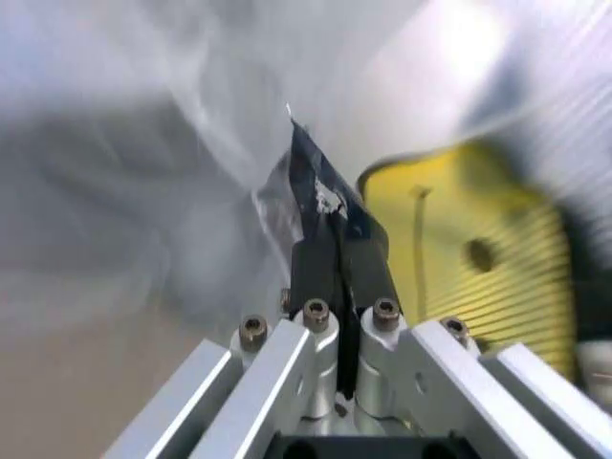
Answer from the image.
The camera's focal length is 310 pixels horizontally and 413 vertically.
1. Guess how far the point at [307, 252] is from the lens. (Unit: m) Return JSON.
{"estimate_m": 0.120}
